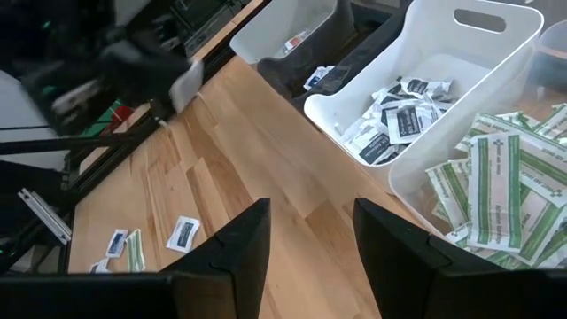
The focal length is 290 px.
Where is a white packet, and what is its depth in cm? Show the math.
Location: (180, 242)
Edge pixels: (177, 249), (189, 218)
Apparent span = √((189 − 177)² + (249 − 218)²) = 33 px
Physical span ≈ 5.0 cm
Distance from the camera = focal length × physical span / apparent span = 290 × 5.0 / 33 = 43.9 cm
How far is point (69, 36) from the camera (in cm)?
25.8
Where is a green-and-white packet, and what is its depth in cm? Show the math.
Location: (494, 147)
Edge pixels: (494, 134), (494, 249)
Apparent span = 249 − 134 = 115 px
Physical span ≈ 8.8 cm
Distance from the camera = focal length × physical span / apparent span = 290 × 8.8 / 115 = 22.2 cm
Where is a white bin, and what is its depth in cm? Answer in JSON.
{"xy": [441, 49], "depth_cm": 35.0}
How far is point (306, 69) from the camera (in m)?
0.47
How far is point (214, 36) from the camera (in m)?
0.80
